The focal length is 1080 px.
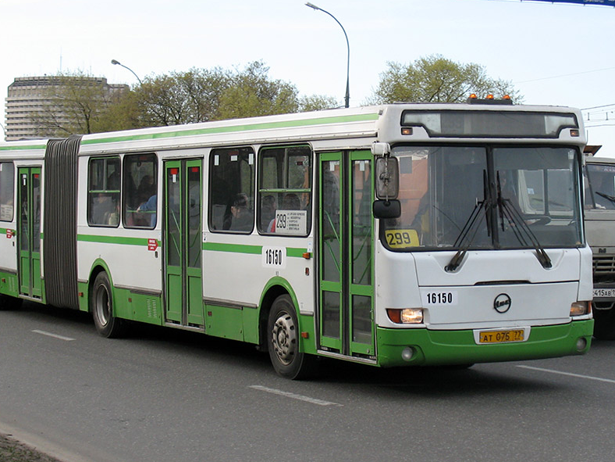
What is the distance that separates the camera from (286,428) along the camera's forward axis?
28.8ft

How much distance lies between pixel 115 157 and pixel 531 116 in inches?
273

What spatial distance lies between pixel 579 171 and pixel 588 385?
216 centimetres

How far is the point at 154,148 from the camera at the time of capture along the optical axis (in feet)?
46.3

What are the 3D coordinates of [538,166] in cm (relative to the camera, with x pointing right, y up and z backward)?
(222, 61, -1033)

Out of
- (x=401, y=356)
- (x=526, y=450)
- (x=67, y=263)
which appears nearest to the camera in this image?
(x=526, y=450)

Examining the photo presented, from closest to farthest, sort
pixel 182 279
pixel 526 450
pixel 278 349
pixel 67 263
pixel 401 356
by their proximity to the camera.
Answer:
pixel 526 450, pixel 401 356, pixel 278 349, pixel 182 279, pixel 67 263

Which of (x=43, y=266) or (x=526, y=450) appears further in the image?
(x=43, y=266)

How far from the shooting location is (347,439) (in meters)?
8.31

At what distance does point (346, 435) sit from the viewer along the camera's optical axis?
27.8 feet

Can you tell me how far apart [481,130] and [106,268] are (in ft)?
23.6

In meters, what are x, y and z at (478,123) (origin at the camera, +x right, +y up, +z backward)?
(1.60, 1.00, -10.05)

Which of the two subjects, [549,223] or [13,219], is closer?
[549,223]

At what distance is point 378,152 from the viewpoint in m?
9.65

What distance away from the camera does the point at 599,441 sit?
8137 mm

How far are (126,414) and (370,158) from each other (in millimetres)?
3219

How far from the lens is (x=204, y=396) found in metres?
10.4

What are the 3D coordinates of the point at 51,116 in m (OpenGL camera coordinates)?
(-18.64, 8.36, -78.79)

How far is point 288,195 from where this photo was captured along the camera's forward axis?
37.1 ft

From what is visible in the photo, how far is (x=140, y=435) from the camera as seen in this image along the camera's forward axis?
339 inches

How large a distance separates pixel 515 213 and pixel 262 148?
120 inches

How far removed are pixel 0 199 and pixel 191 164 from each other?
7.16m

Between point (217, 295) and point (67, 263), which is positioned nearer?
point (217, 295)
